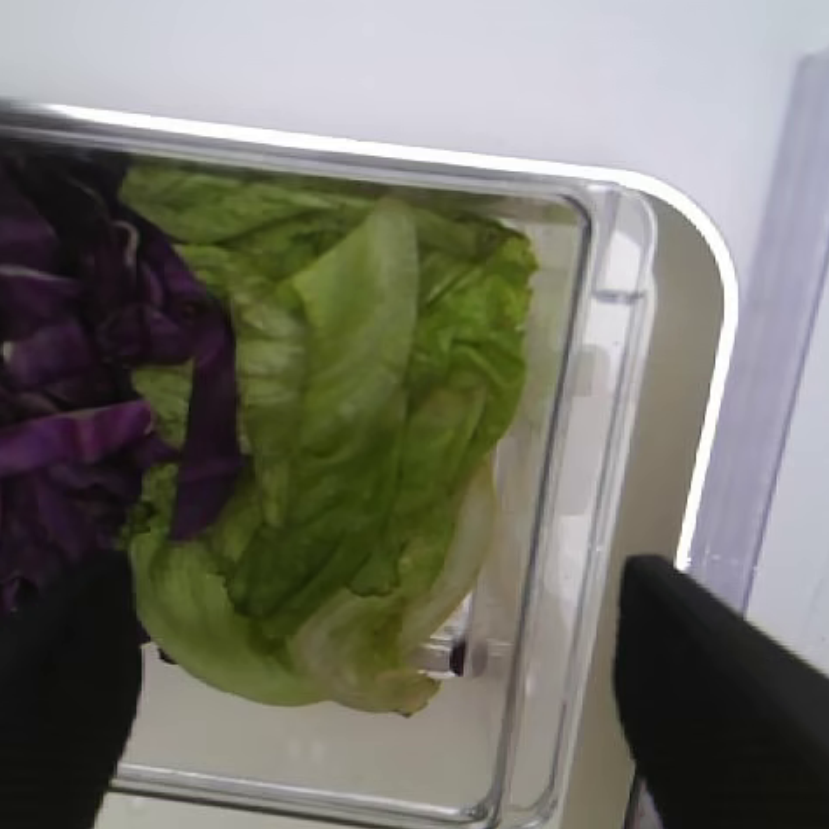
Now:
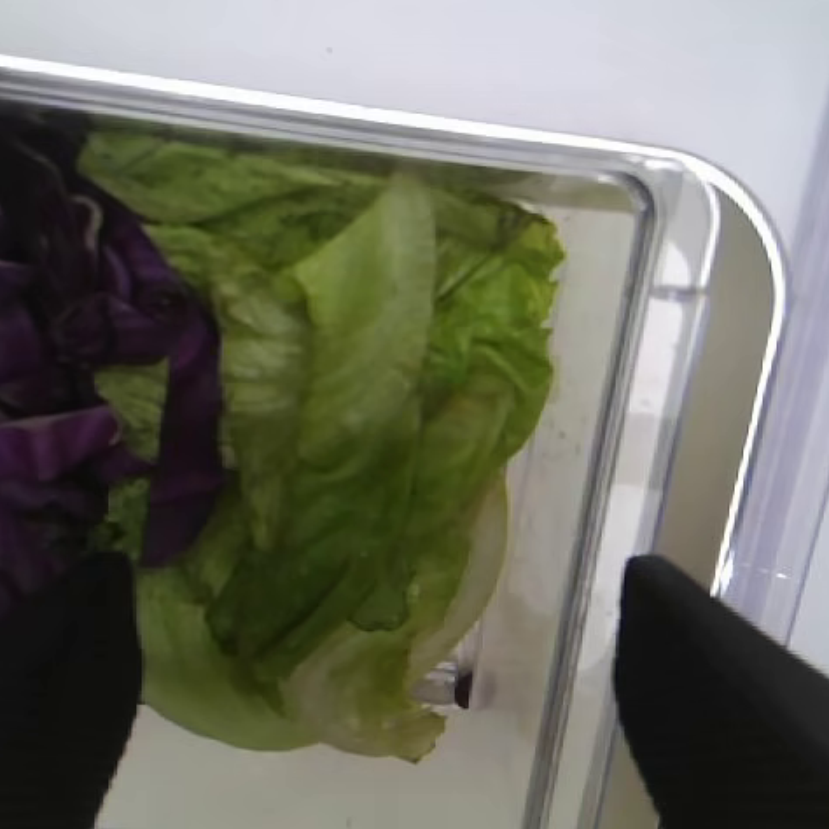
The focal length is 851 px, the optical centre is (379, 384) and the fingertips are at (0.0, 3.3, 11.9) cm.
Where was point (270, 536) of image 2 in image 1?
[280, 513]
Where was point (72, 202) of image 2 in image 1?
[114, 226]
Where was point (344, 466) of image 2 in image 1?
[340, 451]
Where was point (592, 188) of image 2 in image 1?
[555, 206]
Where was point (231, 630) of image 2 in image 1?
[245, 594]
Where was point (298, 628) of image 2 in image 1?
[300, 592]
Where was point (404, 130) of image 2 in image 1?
[387, 160]
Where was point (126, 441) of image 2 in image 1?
[158, 431]
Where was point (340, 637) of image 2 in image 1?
[338, 601]
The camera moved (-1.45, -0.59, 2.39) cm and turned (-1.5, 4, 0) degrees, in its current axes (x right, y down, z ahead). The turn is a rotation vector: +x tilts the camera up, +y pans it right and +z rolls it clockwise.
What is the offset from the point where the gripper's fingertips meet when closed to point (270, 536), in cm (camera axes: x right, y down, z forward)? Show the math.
Same point in image 1: (280, 513)
Lens distortion: small
With the camera's turn undone = (280, 513) rotated by (1.5, -4, 0) degrees = (220, 492)
Parallax in x = 220 - 270 = -50 px
Pixels from centre = 220 - 379 = -159 px
Depth = (focal length · move right - pixels from centre · move ahead) / parallax = (851 · (-1.45) - (-159) · 2.39) / (-50) = (-1233.95 - (-380.01)) / (-50) = -853.94 / (-50) = 17.1 cm
Right of the camera = (x - centre x) · depth / focal length = (270 - 379) · 17.1 / 851 = -2.2 cm
Down from the camera = (y - centre y) · depth / focal length = (536 - 384) · 17.1 / 851 = 3.1 cm
From the fingertips = (right, down, depth) - fingertips = (-2.2, 3.1, 17.1) - (0.0, 3.3, 11.9) = (-2.2, -0.2, 5.2) cm
Would closing now pinch that exact spot? no
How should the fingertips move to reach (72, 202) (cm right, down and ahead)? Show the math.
Same point in image 1: (114, 226)
Lens distortion: small
With the camera's turn undone = (114, 226) rotated by (1.5, -4, 0) degrees = (46, 199)
Parallax in x = 46 - 72 = -26 px
Pixels from centre = 46 - 379 = -333 px
Depth = (focal length · move right - pixels from centre · move ahead) / parallax = (851 · (-1.45) - (-333) · 2.39) / (-26) = (-1233.95 - (-795.87)) / (-26) = -438.08 / (-26) = 16.8 cm
Right of the camera = (x - centre x) · depth / focal length = (72 - 379) · 16.8 / 851 = -6.1 cm
Down from the camera = (y - centre y) · depth / focal length = (202 - 384) · 16.8 / 851 = -3.6 cm
From the fingertips = (right, down, depth) - fingertips = (-6.1, -3.6, 16.8) - (0.0, 3.3, 11.9) = (-6.1, -6.9, 4.9) cm
Would closing now pinch that exact spot? no
